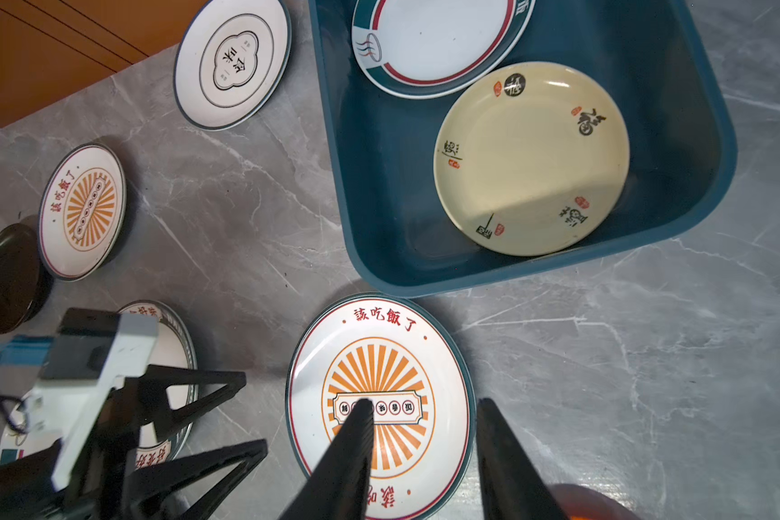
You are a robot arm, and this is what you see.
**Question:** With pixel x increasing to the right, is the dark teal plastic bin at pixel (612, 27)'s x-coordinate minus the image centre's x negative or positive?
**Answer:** positive

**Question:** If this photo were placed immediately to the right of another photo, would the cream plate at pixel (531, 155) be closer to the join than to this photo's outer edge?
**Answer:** no

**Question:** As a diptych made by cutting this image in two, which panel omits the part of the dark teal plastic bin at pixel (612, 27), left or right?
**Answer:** left

